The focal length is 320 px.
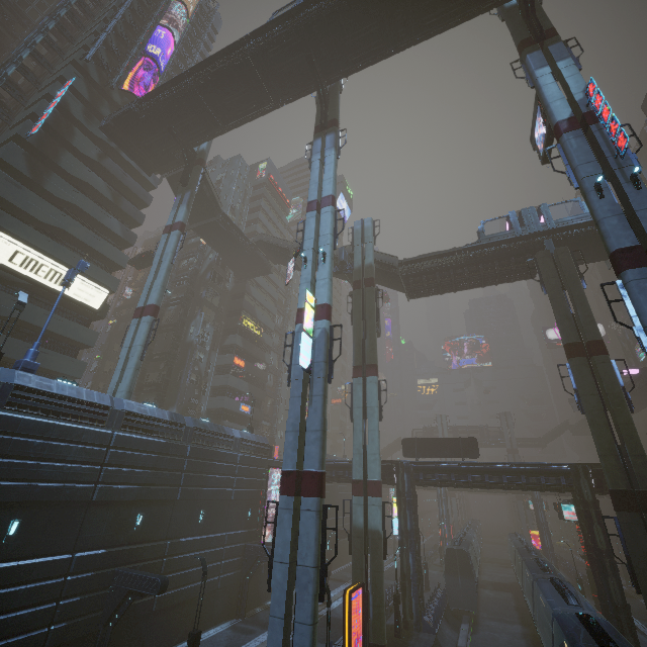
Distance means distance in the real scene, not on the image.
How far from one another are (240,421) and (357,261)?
27414 mm

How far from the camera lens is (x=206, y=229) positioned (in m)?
41.3

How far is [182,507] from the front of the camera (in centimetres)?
2297

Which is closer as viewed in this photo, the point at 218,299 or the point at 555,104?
the point at 555,104

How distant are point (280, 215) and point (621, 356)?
87.0 metres

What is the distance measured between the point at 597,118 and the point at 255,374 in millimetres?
44456

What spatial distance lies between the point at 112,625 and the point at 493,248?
3705cm

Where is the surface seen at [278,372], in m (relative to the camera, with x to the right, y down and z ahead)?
(-7.95, 8.67, 57.19)

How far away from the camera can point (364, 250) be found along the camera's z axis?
35.6 m

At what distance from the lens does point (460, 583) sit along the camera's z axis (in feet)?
101

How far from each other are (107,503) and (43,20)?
5643 cm

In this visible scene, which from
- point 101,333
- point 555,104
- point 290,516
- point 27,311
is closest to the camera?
point 290,516

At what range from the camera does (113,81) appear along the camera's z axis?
110 ft

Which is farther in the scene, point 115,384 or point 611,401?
point 115,384

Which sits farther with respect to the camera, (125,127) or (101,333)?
(101,333)

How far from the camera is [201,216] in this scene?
39.9m

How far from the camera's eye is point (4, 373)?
52.0 feet

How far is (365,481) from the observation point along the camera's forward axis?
78.3 ft

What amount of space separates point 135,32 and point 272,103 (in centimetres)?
2213

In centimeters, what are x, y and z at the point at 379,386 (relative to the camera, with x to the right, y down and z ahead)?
(469, 528, 2702)

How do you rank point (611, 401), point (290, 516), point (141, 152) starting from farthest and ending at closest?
1. point (141, 152)
2. point (611, 401)
3. point (290, 516)

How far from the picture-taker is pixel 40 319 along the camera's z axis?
87.0 ft

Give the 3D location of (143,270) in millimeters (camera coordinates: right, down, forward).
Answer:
(-29581, -8700, 53031)
